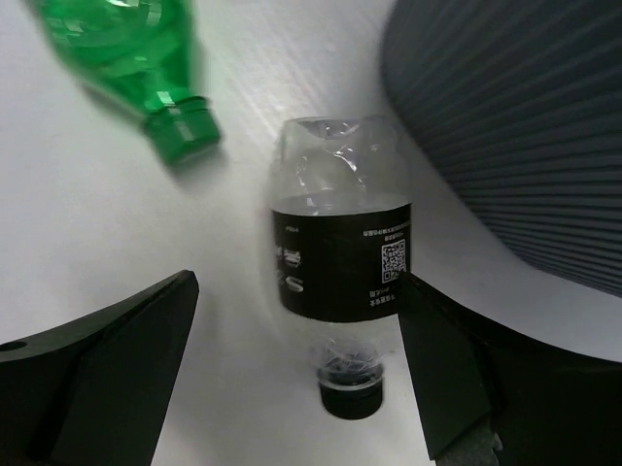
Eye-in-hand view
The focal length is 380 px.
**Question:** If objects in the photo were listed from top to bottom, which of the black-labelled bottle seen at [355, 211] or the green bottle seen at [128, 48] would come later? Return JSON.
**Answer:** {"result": "the black-labelled bottle"}

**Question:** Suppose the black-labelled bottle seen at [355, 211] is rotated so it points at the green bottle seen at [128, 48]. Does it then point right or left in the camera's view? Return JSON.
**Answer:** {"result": "left"}

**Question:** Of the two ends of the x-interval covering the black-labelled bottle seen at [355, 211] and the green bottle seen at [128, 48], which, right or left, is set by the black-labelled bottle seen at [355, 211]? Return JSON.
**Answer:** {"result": "right"}

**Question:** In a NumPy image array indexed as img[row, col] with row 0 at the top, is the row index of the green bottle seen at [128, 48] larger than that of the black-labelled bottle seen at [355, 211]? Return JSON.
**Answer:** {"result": "no"}

